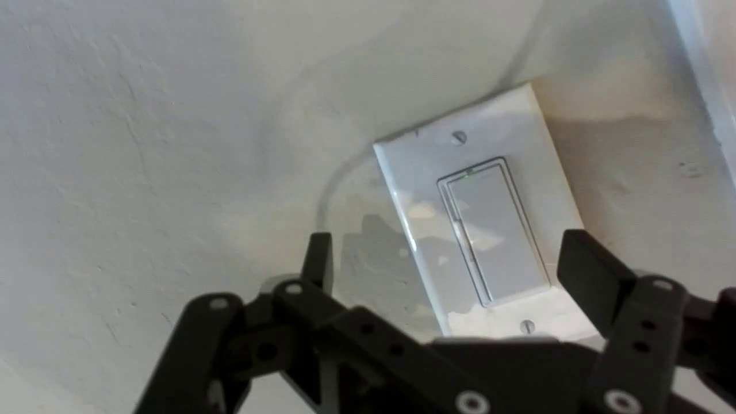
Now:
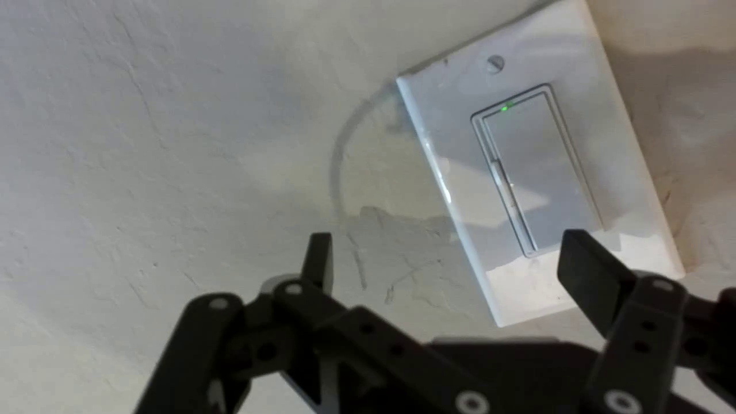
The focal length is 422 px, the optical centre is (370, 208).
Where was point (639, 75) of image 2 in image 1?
[577, 154]
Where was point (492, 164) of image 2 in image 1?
[454, 223]
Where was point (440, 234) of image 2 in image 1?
[407, 284]
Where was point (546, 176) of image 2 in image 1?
[501, 235]
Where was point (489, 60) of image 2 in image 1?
[453, 134]
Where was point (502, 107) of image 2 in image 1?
[464, 174]
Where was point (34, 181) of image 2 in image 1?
[20, 219]
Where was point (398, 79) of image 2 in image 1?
[374, 145]
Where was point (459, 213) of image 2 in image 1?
[424, 262]
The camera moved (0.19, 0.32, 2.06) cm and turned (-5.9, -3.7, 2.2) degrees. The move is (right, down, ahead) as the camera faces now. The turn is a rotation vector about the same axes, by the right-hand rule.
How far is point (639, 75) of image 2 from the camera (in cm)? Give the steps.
Same point in image 1: (577, 154)
Lens distortion: small
Without the rotation = (577, 154) rotated by (5.9, 3.7, -2.2) degrees = (613, 97)
Disparity in x = 613 - 639 = -26 px
Pixels from centre = 613 - 370 = 243 px
Depth = (focal length * move right - pixels from centre * move ahead) / disparity = (422 * 0.19 - 243 * 2.06) / (-26) = (80.18 - 500.58) / (-26) = -420.4 / (-26) = 16.2 cm
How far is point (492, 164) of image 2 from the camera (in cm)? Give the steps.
Same point in image 1: (454, 223)
Lens distortion: small
Without the rotation = (454, 223) rotated by (5.9, 3.7, -2.2) degrees = (483, 176)
Disparity in y = 176 - 164 = 12 px
Pixels from centre = 176 - 208 = -32 px
Depth = (focal length * move down - pixels from centre * move ahead) / disparity = (422 * 0.32 - (-32) * 2.06) / 12 = (135.04 - (-65.92)) / 12 = 200.96 / 12 = 16.7 cm
